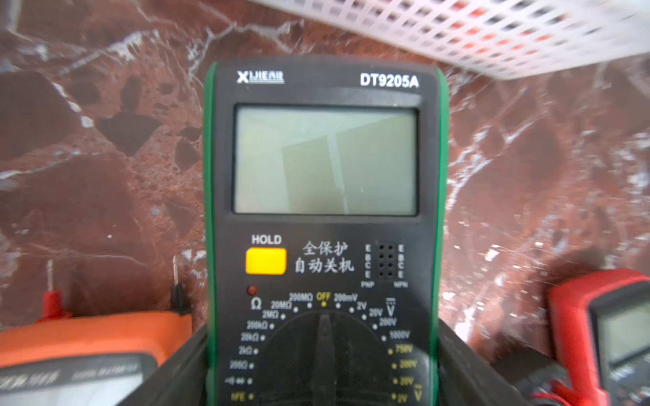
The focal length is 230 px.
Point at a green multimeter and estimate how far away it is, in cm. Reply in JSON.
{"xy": [326, 131], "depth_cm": 7.7}
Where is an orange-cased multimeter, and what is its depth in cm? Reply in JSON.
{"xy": [80, 361], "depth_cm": 9.2}
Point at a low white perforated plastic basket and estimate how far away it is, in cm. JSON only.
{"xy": [504, 38], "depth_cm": 12.8}
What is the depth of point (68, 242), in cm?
12.7
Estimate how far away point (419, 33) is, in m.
0.141
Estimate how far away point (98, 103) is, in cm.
13.0
